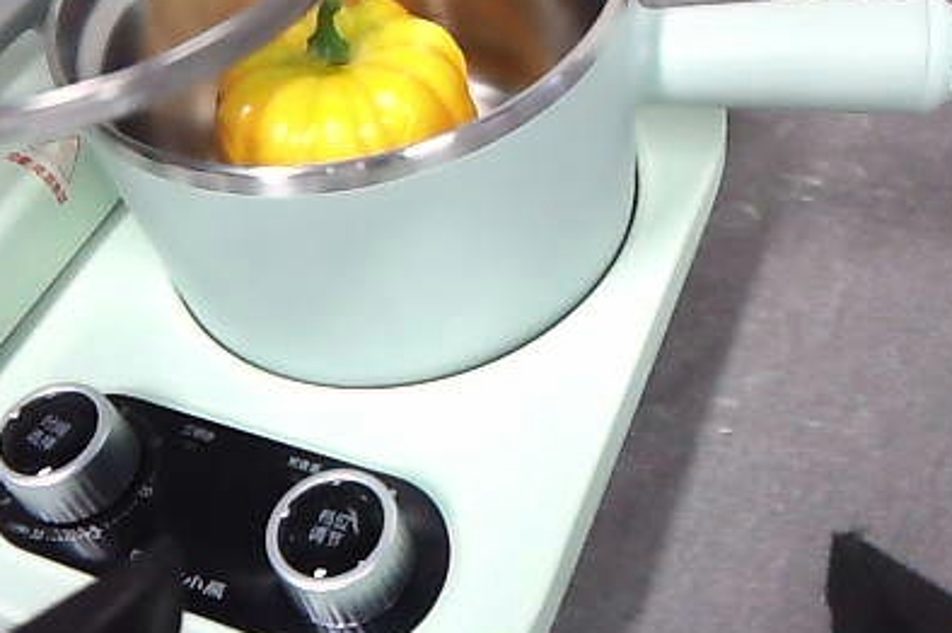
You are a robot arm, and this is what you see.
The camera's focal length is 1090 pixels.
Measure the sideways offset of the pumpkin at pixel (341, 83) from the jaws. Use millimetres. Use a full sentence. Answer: Compared with the fingertips, the pumpkin at pixel (341, 83) sits off to the side by 45 mm to the left.
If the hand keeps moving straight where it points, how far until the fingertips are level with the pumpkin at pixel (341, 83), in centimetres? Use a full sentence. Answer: Along where the gripper points, the separation between its tips and the pumpkin at pixel (341, 83) is 20.8 cm.
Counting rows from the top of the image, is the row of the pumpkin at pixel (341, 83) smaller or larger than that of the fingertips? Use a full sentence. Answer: The row number is smaller for the pumpkin at pixel (341, 83).
